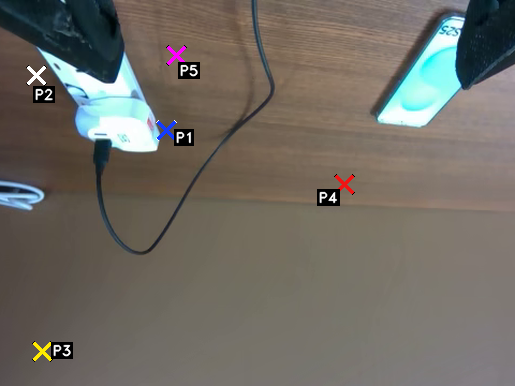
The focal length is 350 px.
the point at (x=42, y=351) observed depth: 52.2 cm
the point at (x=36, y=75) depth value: 37.1 cm
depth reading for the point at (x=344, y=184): 58.0 cm
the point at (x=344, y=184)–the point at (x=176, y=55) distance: 35.1 cm
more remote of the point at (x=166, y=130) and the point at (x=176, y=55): The point at (x=166, y=130)
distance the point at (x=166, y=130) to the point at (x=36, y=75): 14.1 cm
